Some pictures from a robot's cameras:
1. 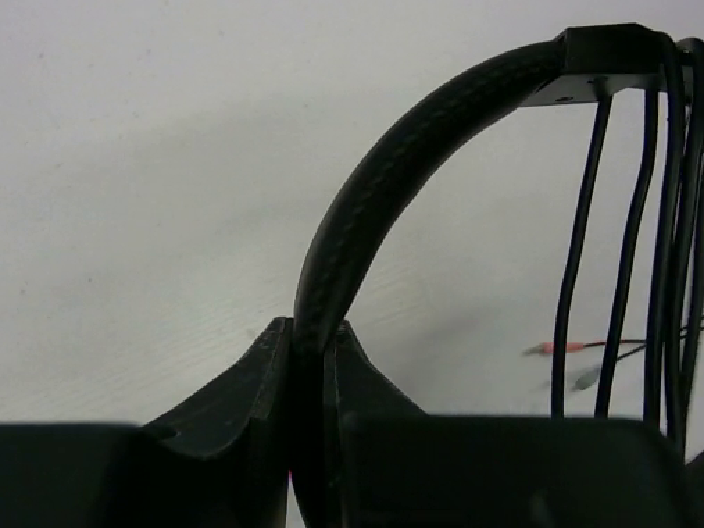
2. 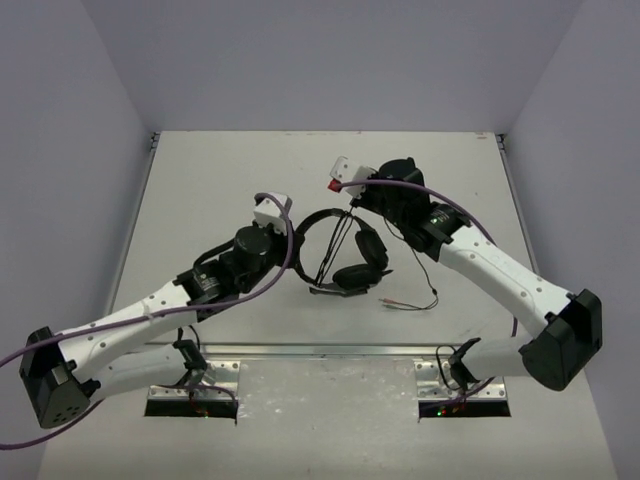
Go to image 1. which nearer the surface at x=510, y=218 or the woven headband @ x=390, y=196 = woven headband @ x=390, y=196
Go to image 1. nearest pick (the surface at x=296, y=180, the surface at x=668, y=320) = surface at x=668, y=320
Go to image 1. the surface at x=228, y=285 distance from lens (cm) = 36
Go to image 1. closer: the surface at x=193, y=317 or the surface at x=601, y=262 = surface at x=193, y=317
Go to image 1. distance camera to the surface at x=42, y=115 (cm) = 37
